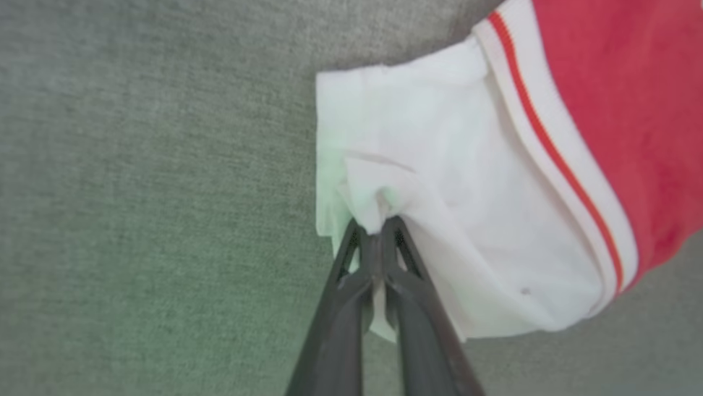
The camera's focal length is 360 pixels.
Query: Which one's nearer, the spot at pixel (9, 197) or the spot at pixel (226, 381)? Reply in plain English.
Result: The spot at pixel (9, 197) is the nearer one.
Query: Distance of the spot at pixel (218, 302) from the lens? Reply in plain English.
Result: The camera is 10.6 centimetres from the spot at pixel (218, 302).
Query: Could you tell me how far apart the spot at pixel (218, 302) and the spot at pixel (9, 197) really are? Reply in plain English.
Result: Just about 5.5 centimetres.
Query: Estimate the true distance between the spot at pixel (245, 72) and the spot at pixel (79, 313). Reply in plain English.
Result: Close to 7.6 centimetres.
